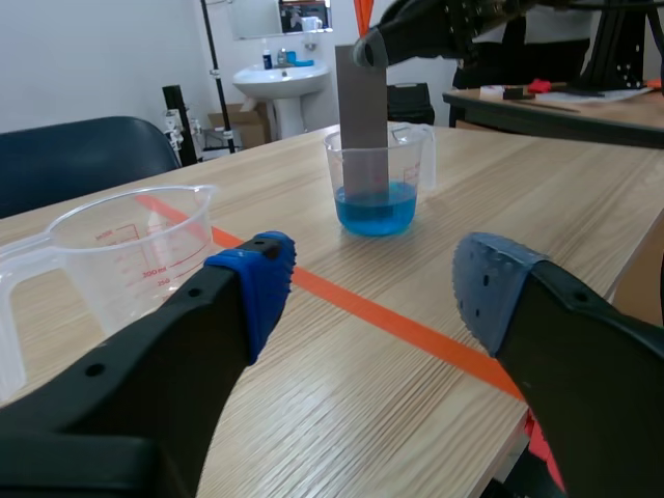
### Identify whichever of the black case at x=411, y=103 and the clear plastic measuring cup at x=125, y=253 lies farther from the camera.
the black case

